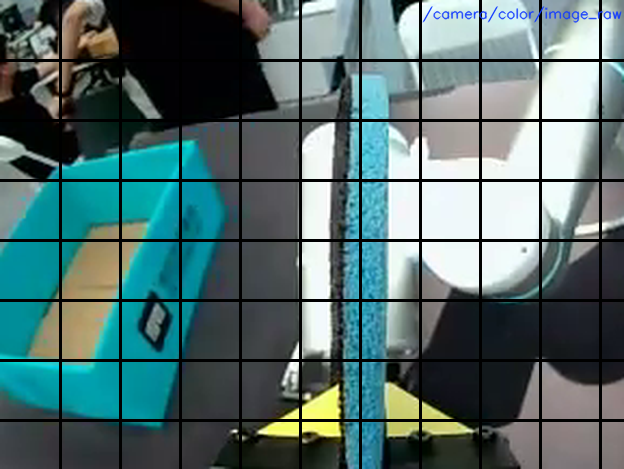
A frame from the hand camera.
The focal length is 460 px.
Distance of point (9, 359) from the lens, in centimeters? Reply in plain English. 42.5 centimeters from the camera.
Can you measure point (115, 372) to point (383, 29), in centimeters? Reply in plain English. It's about 168.1 centimeters.
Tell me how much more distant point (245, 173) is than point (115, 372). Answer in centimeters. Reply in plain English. 37.5 centimeters.
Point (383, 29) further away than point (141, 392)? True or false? true
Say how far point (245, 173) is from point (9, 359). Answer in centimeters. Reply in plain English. Around 50.4 centimeters, point to point.
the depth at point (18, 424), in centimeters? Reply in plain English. Point (18, 424) sits about 52.3 centimeters away.
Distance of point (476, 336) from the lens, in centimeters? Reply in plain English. The depth is 47.4 centimeters.
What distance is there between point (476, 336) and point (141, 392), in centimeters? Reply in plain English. That's roughly 37.5 centimeters.
